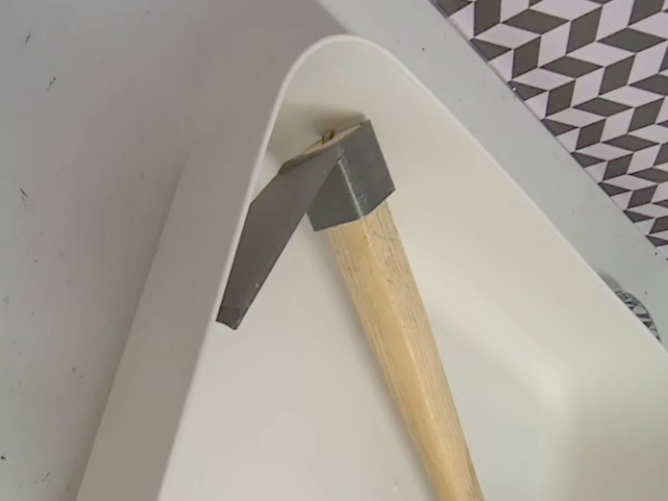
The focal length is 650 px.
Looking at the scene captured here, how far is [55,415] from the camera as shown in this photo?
0.747 ft

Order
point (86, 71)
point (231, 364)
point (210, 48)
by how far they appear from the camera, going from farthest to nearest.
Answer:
point (210, 48), point (231, 364), point (86, 71)

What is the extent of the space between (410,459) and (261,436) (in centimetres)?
10.5

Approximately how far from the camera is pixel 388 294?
12.12 inches

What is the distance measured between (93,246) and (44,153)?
40 millimetres

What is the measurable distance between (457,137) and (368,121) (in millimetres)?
42

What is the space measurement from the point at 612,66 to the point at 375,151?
29.9 cm

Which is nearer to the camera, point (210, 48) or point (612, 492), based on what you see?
point (210, 48)

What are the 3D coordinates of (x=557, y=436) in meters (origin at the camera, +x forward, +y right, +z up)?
(0.465, 0.146, -0.120)

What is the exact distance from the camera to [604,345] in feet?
1.423

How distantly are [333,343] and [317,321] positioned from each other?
15 millimetres

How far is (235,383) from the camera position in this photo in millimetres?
295

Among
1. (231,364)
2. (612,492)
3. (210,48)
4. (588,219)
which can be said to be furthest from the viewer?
(588,219)

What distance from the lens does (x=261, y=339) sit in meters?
0.310

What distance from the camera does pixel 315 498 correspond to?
0.319 m

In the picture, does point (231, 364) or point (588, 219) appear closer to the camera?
point (231, 364)

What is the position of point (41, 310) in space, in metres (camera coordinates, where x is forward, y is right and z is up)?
(0.232, -0.113, -0.022)

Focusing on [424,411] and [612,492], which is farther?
[612,492]

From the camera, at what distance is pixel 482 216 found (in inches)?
13.80

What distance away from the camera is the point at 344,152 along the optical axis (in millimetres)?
278

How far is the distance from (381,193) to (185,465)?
0.140 meters

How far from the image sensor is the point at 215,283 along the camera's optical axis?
204mm

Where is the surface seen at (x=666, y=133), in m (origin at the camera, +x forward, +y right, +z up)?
(0.578, 0.249, 0.081)
